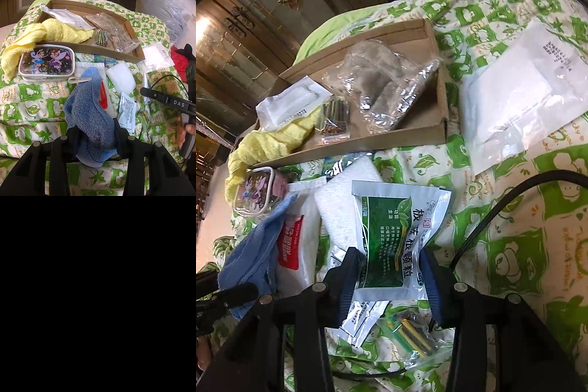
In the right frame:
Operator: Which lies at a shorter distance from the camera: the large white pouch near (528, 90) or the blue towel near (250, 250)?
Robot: the large white pouch
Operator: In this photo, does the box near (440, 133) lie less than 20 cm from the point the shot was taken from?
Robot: yes
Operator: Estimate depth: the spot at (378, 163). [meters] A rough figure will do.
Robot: roughly 0.19 m
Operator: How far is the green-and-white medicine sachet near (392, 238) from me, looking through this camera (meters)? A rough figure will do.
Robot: roughly 0.12 m
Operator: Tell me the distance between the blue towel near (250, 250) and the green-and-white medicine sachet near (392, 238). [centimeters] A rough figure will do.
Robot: roughly 15 cm
